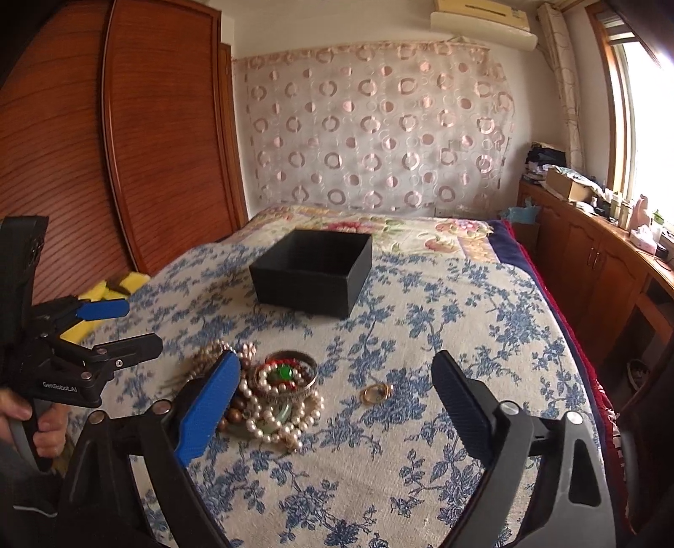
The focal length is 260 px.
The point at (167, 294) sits 38 cm from the camera.
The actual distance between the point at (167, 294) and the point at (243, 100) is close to 228 cm.
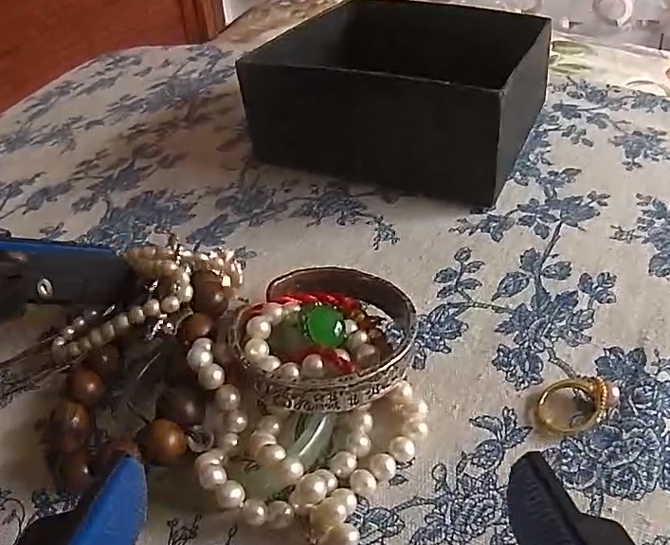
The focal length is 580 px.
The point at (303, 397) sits 16 cm from the camera.
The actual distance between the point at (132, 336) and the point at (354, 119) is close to 14 cm.
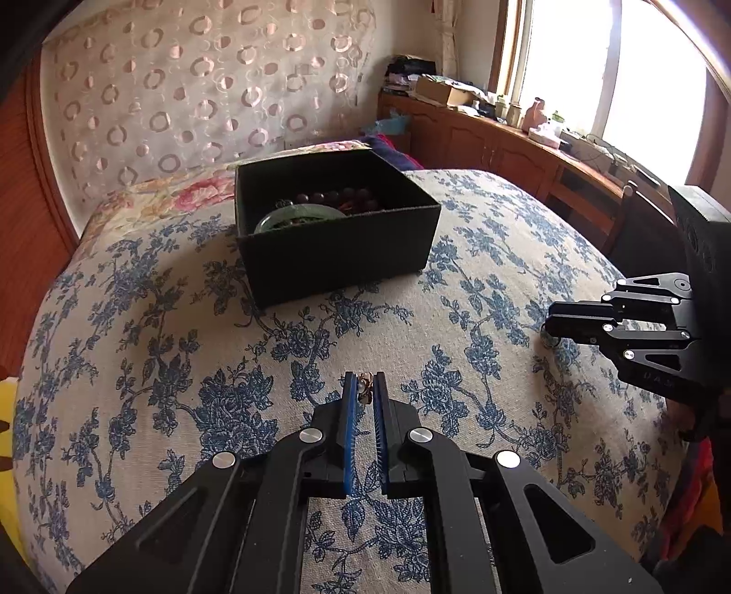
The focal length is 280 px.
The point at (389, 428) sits 8 cm from the camera.
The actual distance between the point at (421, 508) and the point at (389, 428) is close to 7 cm.
